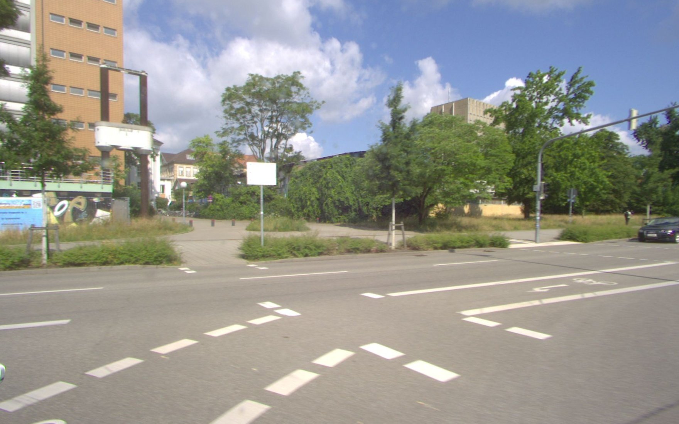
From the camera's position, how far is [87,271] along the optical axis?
10.7 meters

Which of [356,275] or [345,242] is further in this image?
[345,242]

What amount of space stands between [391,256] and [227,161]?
38.4m

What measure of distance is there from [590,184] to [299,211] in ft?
86.0

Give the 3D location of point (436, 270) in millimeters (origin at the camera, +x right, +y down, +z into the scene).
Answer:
(2823, 1630, 11044)

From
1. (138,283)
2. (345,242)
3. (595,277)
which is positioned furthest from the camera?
(345,242)

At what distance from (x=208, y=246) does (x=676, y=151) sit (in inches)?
2798

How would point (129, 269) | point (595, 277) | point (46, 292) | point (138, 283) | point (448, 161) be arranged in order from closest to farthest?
point (46, 292) < point (138, 283) < point (595, 277) < point (129, 269) < point (448, 161)

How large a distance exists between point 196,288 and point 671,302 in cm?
916

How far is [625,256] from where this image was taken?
1463 cm

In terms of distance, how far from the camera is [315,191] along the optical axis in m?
36.6

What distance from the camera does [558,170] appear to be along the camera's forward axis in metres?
37.5

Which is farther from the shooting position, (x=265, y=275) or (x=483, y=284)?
(x=265, y=275)

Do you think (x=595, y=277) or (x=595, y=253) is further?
(x=595, y=253)

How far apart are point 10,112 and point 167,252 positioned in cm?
555

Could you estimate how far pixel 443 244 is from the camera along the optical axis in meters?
16.6

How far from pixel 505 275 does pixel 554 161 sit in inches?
1056

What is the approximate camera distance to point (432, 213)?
34451 mm

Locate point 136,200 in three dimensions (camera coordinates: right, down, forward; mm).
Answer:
(-16462, -894, 30802)

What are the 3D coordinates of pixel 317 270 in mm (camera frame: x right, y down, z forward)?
(-640, 1642, 11053)

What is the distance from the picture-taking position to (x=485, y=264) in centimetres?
1239

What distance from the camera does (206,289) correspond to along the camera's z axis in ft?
26.6

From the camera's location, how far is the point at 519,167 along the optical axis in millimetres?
35288
